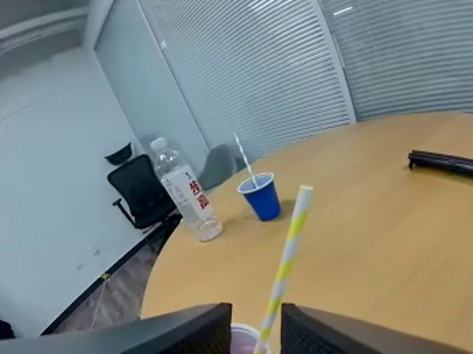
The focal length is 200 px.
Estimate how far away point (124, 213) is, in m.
1.887
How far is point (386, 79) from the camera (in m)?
0.715
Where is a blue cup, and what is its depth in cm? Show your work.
Location: (262, 196)
Endpoints: (254, 175), (263, 220)
Span in pixels = sqrt((263 - 254)^2 + (220 - 175)^2) = 46 px
Real span ≈ 9.5 cm
Distance from the camera = focal length * real span / span in pixels = 200 * 9.5 / 46 = 41.3 cm
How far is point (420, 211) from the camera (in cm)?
25.7
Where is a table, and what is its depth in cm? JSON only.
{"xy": [436, 253], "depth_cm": 19.3}
